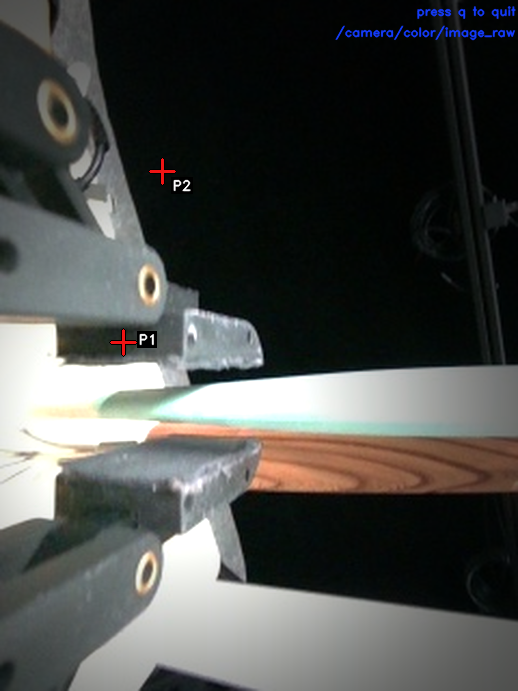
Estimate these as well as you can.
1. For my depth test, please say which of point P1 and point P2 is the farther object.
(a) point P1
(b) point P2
b
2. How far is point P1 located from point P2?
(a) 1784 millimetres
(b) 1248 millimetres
b
